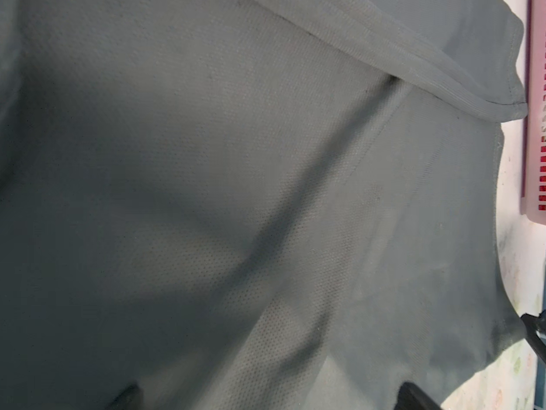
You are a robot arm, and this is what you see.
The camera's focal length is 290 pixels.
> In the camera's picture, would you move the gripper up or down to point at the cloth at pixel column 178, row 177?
Shift up.
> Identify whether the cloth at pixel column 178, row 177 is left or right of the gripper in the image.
Easy: left.
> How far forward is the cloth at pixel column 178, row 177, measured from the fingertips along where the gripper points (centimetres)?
About 3.8 centimetres.
